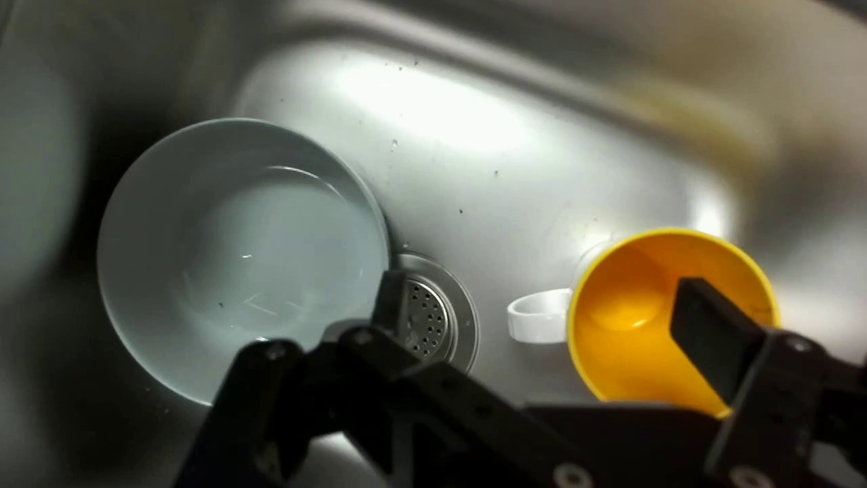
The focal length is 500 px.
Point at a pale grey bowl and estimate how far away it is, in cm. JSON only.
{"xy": [244, 263], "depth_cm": 36.7}
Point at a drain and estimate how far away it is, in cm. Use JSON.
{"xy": [429, 319], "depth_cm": 36.1}
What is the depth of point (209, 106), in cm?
35.8
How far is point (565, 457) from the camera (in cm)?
7.2
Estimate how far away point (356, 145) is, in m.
0.35
